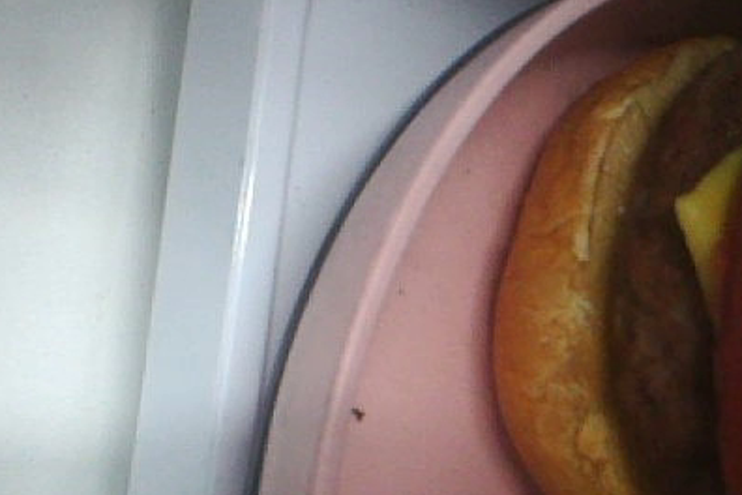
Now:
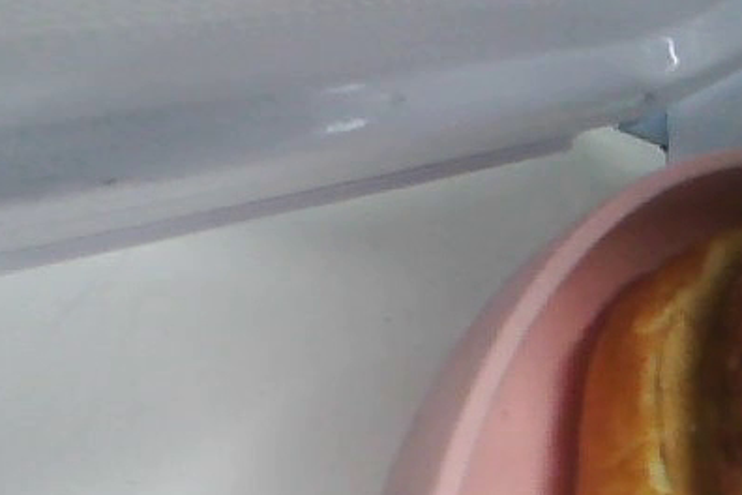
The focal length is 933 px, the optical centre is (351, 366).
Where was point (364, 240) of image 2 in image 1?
out of view
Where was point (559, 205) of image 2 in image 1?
out of view
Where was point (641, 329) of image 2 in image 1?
moved
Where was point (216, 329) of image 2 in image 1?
out of view
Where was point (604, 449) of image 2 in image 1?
moved
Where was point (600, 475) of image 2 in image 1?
moved
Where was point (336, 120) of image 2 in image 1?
out of view
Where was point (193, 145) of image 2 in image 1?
out of view
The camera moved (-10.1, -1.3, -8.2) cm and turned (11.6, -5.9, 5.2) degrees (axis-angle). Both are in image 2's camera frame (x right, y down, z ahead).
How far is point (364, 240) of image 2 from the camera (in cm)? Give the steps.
In image 1: out of view, so can't triangulate
Depth ≈ 23.9 cm
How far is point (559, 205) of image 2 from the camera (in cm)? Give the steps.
In image 1: out of view, so can't triangulate
Depth ≈ 27.5 cm
